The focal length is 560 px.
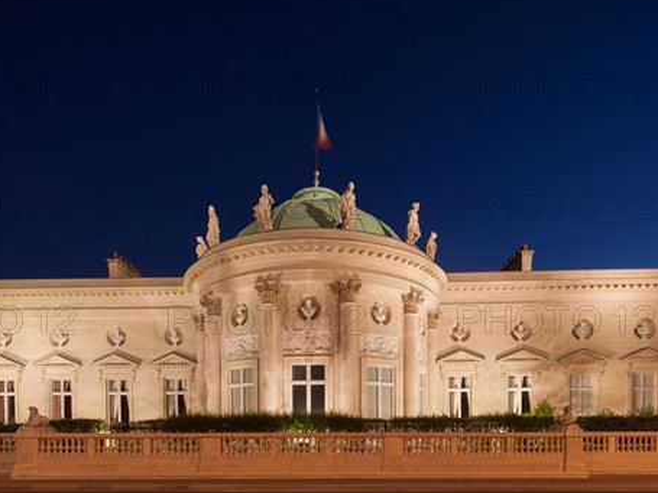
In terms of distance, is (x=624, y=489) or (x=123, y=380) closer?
(x=624, y=489)

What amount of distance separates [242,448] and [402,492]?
5344 mm

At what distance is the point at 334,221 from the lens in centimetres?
3092

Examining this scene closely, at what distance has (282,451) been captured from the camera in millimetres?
18263

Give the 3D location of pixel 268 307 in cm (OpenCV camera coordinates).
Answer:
(-279, 279, 2572)

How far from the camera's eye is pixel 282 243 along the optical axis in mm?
25738

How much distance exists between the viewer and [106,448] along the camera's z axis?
18247 mm

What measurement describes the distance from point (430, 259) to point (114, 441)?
59.5 ft

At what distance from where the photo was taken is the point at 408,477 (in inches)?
699

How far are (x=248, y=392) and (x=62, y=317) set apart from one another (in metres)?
14.7

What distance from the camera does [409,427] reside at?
2135 centimetres

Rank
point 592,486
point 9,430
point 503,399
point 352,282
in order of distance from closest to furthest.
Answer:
point 592,486, point 9,430, point 352,282, point 503,399

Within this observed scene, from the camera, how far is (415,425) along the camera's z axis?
21307mm

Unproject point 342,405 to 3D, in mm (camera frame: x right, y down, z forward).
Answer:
(569, 7111, 25232)

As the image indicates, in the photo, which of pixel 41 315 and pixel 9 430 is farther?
pixel 41 315

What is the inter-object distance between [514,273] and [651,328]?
334 inches

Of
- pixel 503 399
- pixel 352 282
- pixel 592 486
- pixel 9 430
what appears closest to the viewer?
pixel 592 486

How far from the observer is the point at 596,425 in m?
21.2

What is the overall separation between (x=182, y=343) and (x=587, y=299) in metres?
24.3

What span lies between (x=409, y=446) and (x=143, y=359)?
67.2ft

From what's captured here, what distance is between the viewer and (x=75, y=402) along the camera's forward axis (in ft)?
110

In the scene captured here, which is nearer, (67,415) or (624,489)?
(624,489)

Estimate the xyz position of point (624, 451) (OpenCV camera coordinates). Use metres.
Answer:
(9.83, 6.86, 19.19)
